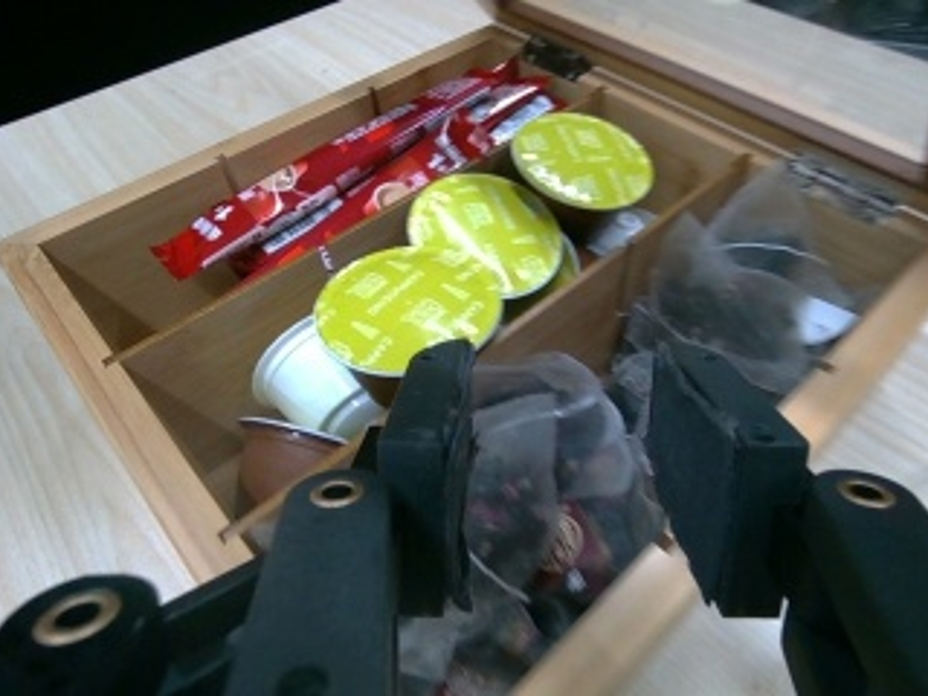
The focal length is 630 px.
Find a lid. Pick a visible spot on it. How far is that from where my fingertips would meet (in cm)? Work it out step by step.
Where the fingertips would meet: pixel (556, 384), depth ≈ 11.2 cm
Lid: pixel (410, 297), depth ≈ 17.8 cm
Ahead = object depth - fingertip depth = 17.8 - 11.2 = 6.6 cm
Right of the fingertips ≈ -3.6 cm
Down from the fingertips ≈ -2.1 cm
Straight-line distance = √(ahead² + right² + down²) = √(6.6² + (-3.6)² + (-2.1)²) = 7.8 cm
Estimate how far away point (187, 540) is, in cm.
14.2
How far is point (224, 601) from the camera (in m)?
0.066
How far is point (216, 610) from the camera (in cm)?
6.5
